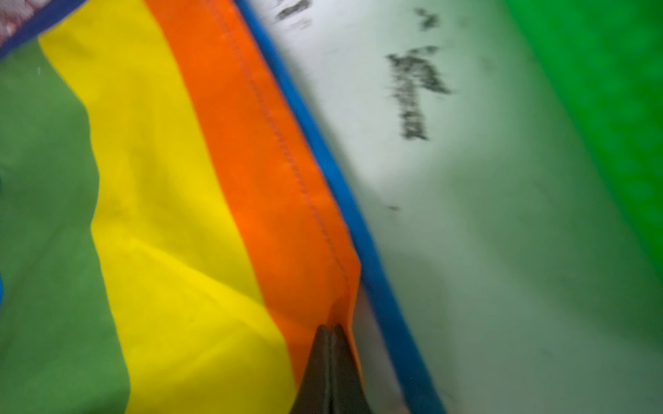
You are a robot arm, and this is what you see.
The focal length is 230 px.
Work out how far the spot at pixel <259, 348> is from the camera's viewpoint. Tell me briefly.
The estimated depth of the spot at pixel <259, 348> from the camera is 10.4 cm.
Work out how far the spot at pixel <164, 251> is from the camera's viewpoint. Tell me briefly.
The estimated depth of the spot at pixel <164, 251> from the camera is 10.8 cm.
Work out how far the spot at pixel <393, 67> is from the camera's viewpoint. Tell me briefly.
The estimated depth of the spot at pixel <393, 67> from the camera is 11.2 cm.
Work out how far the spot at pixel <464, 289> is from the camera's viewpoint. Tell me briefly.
The estimated depth of the spot at pixel <464, 289> from the camera is 8.8 cm.
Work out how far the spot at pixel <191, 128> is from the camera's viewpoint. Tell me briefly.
The estimated depth of the spot at pixel <191, 128> from the camera is 12.2 cm.
